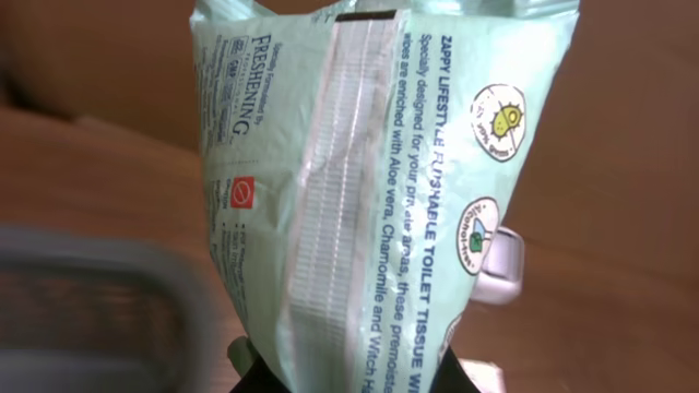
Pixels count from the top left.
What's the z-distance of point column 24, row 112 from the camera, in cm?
About 54.9 cm
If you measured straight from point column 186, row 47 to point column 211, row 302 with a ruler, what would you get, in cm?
About 39.2 cm
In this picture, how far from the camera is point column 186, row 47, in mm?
About 483 mm
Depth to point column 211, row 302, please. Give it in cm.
About 23.8 cm
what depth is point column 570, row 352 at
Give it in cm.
About 67.2 cm
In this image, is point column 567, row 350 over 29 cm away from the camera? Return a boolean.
True
